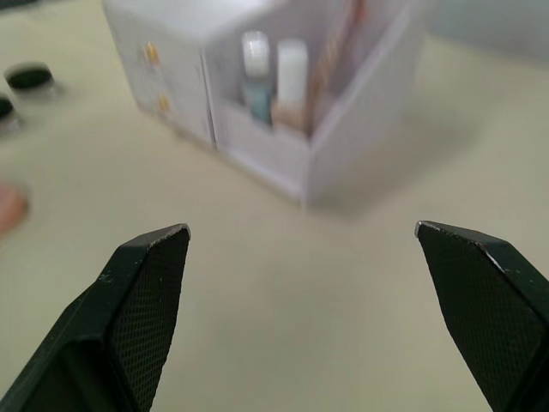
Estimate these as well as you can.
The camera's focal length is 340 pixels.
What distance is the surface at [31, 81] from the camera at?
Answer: ~426 mm.
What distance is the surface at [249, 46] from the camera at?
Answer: ~276 mm.
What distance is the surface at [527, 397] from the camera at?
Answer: ~61 mm.
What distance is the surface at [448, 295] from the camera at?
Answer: ~86 mm.
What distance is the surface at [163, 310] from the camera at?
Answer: ~78 mm.
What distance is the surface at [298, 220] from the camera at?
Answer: ~299 mm.
